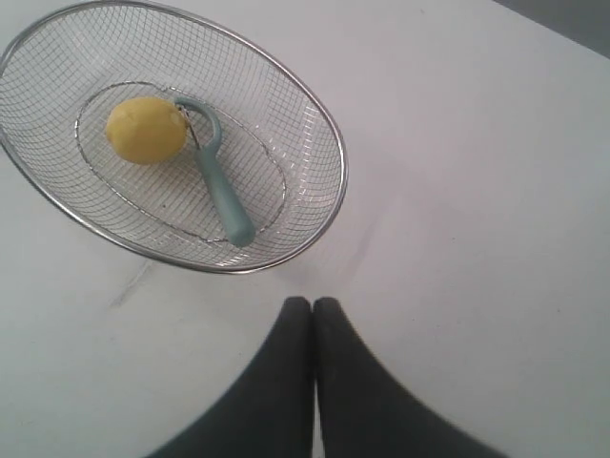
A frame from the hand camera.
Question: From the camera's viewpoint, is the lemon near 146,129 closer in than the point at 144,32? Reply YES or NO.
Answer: YES

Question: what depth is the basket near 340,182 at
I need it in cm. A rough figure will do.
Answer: 39 cm

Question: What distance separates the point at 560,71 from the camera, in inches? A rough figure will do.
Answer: 22 in

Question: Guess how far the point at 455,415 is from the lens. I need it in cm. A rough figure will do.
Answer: 39 cm

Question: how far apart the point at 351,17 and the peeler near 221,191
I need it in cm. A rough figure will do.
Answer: 28 cm

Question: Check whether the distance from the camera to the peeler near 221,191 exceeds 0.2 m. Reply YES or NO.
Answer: YES

